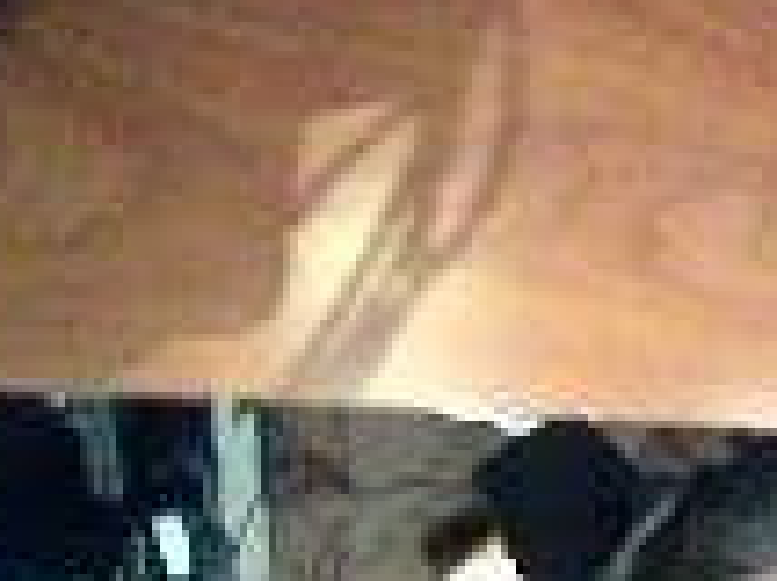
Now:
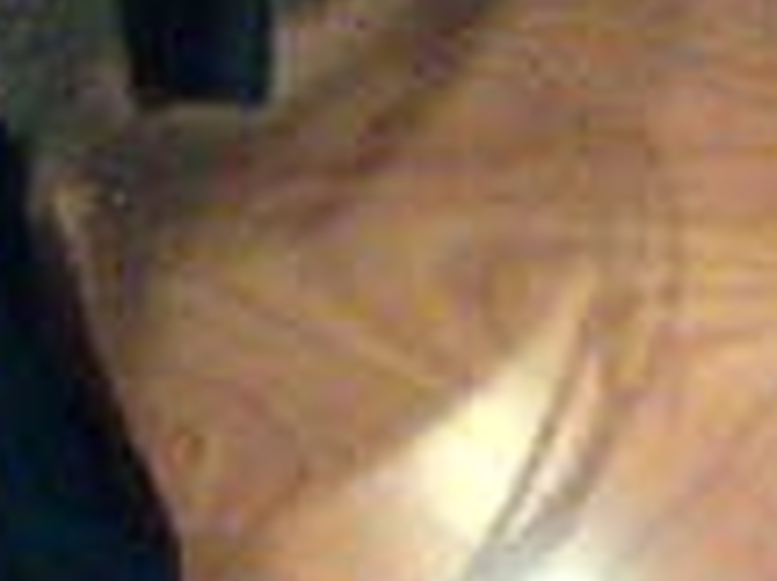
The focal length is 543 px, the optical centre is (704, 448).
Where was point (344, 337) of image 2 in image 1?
out of view
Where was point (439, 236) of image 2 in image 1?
out of view
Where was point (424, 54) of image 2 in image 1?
out of view
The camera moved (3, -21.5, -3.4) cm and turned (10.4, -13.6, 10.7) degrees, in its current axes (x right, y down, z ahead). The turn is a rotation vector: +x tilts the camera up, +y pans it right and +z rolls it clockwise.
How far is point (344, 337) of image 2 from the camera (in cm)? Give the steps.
In image 1: out of view, so can't triangulate
Estimated depth ≈ 11.6 cm
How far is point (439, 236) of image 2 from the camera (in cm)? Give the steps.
In image 1: out of view, so can't triangulate
Estimated depth ≈ 12.0 cm
